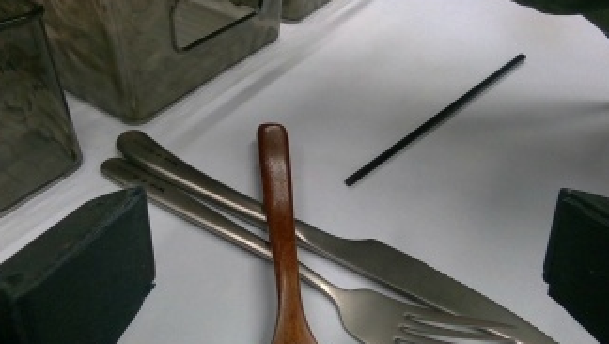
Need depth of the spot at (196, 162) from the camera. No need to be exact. 0.22 m
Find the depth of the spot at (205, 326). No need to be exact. 0.15 m
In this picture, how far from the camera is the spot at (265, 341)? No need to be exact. 0.15 m
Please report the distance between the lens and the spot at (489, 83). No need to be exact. 0.32 m
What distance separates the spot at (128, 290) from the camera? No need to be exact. 0.08 m
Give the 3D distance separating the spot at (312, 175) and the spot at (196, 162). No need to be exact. 0.06 m
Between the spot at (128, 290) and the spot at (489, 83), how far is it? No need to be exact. 0.31 m
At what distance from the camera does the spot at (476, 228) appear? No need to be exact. 0.21 m
